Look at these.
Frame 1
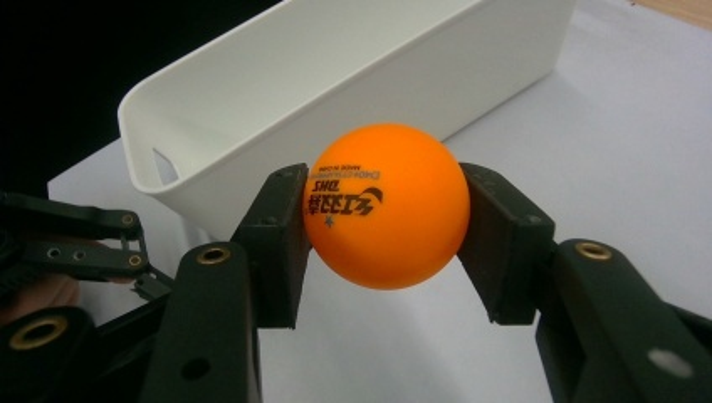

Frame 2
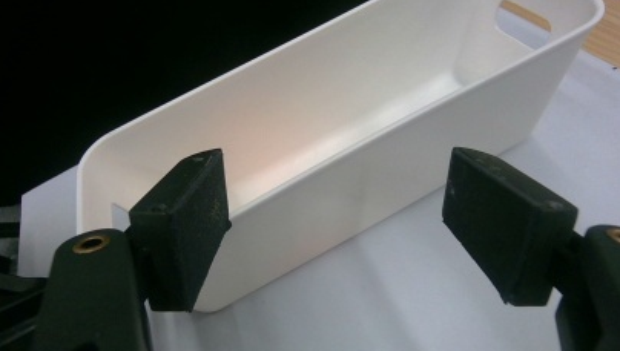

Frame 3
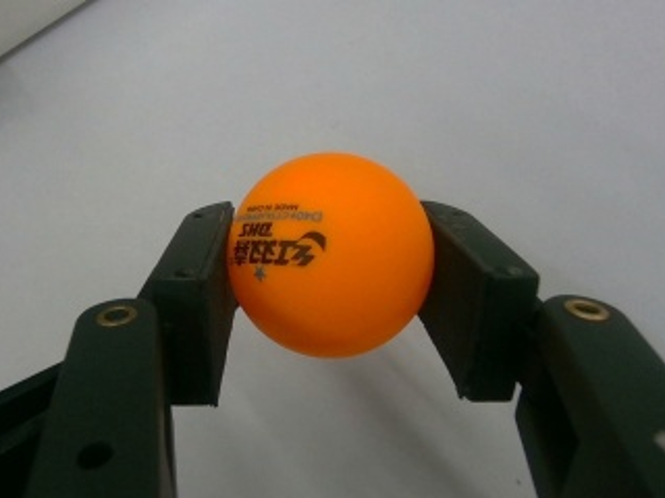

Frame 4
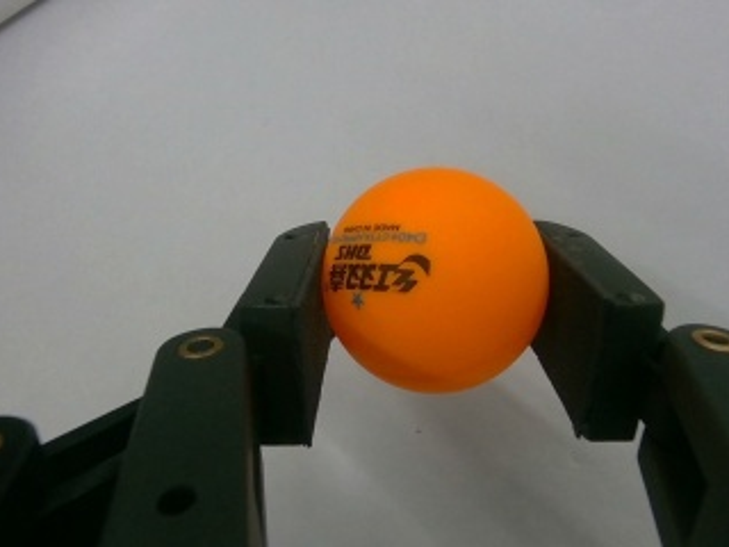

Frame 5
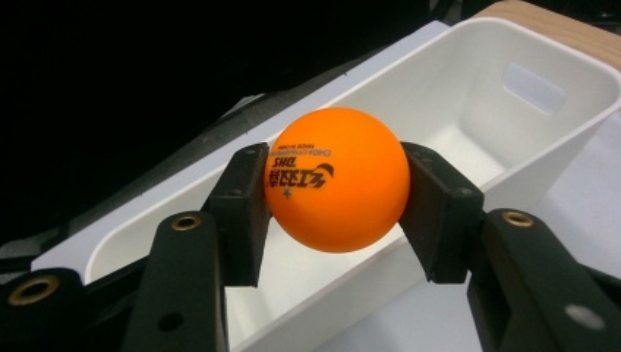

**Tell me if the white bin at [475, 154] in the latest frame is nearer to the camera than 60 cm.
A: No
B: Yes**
B

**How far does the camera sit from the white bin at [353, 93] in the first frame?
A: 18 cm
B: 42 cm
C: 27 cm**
A

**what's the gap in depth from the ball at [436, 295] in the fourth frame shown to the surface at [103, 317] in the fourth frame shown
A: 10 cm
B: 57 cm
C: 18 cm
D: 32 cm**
A

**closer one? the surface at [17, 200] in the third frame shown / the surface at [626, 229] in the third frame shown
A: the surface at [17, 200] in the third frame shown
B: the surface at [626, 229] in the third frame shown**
B

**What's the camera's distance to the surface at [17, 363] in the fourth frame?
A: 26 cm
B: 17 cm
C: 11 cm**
B

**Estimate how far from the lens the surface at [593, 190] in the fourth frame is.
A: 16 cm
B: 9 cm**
A

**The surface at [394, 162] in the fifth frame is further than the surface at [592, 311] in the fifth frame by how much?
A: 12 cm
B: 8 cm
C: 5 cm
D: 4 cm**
D

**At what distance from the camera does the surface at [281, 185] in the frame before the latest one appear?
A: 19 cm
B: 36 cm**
A

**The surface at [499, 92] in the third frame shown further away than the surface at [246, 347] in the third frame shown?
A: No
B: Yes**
B

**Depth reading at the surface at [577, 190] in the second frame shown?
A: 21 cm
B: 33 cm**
A

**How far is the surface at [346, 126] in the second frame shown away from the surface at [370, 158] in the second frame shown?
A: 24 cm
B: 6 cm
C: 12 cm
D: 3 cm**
C

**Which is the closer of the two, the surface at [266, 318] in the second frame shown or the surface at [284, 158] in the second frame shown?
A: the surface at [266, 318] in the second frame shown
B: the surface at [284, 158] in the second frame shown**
A

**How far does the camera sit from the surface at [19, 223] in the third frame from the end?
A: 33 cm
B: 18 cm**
B

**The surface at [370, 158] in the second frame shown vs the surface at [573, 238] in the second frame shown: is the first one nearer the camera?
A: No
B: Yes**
A

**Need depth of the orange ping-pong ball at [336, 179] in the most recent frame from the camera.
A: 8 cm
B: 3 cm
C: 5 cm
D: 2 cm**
A

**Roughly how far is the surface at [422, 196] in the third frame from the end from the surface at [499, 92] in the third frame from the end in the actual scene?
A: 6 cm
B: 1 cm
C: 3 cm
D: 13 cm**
A

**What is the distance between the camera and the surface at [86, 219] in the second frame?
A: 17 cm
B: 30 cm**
A

